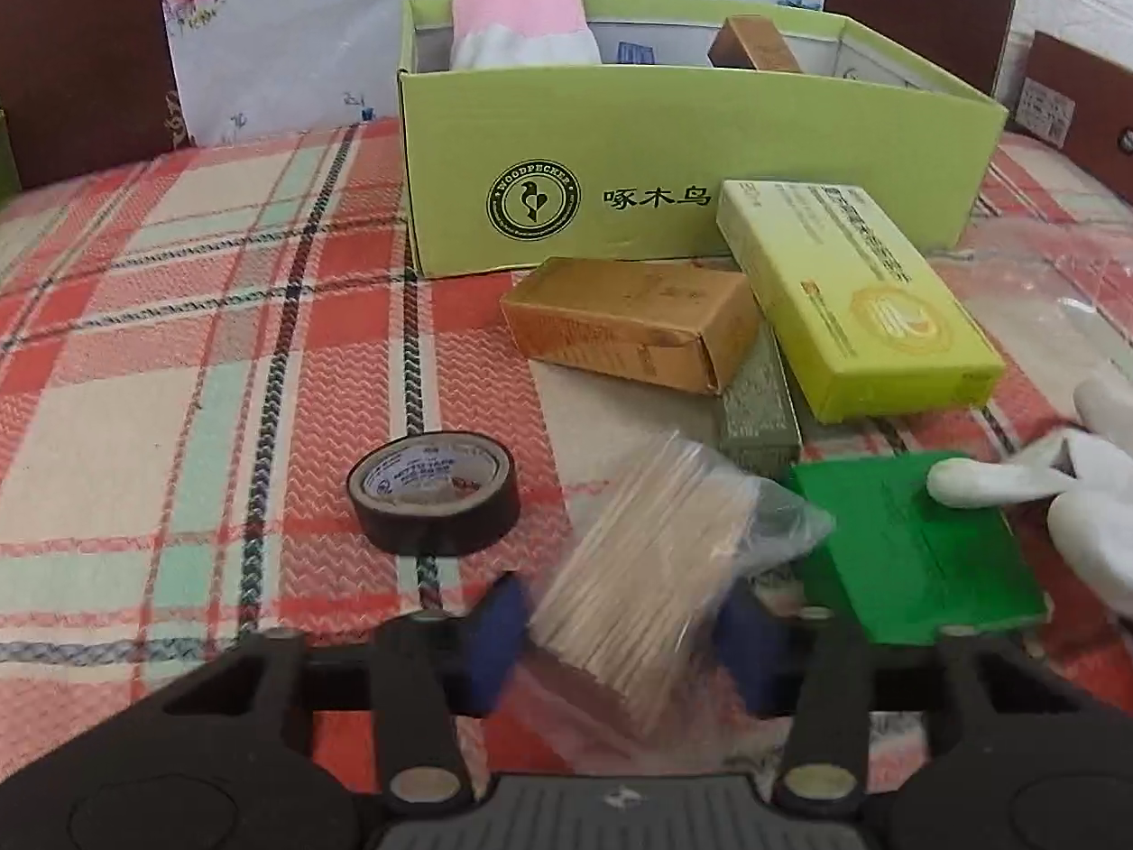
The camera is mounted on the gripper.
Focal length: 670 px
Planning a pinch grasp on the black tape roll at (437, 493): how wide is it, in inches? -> The black tape roll at (437, 493): about 1.7 in.
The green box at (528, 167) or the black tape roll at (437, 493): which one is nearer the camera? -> The black tape roll, by the look of it.
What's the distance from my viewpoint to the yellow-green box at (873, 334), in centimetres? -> Roughly 19.8 cm.
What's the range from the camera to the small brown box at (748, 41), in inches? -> The camera is 10.8 in from the small brown box at (748, 41).
